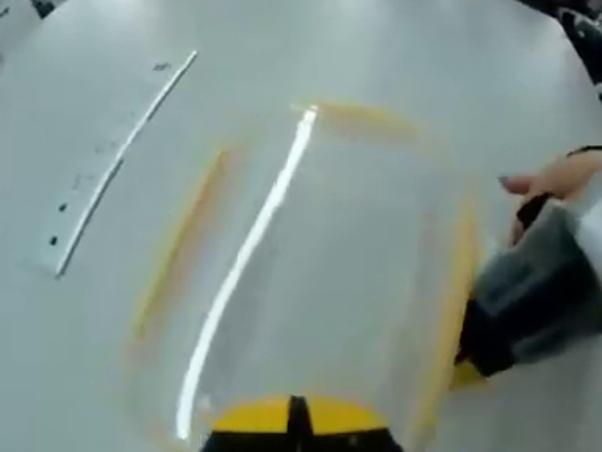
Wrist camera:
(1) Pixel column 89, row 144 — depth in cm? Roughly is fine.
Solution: It's about 27 cm away.
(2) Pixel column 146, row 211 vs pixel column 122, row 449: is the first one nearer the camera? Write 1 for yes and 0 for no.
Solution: 0
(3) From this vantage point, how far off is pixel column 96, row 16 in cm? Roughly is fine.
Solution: Approximately 43 cm.
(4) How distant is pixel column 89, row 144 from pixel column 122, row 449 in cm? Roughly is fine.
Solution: About 27 cm, straight-line.
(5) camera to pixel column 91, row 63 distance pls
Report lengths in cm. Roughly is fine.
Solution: Maybe 34 cm.
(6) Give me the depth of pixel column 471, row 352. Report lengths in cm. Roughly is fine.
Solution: I'd say 14 cm.
